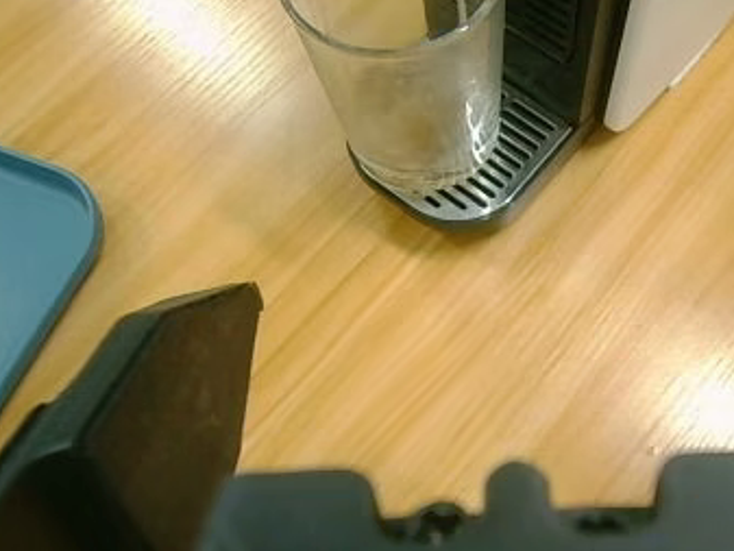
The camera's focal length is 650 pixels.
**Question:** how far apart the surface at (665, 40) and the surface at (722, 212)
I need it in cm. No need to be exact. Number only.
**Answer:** 8

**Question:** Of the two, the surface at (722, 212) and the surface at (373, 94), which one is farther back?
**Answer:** surface at (722, 212)

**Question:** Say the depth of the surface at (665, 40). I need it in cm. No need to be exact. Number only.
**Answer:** 26

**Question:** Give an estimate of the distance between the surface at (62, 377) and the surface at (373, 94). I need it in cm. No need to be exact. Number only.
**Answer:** 18

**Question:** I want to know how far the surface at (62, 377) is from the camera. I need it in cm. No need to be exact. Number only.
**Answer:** 30

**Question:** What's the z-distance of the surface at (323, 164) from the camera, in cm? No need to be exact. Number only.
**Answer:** 32

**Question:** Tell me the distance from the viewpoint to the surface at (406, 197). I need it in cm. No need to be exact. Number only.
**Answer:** 28

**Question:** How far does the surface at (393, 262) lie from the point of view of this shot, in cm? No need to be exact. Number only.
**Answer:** 29

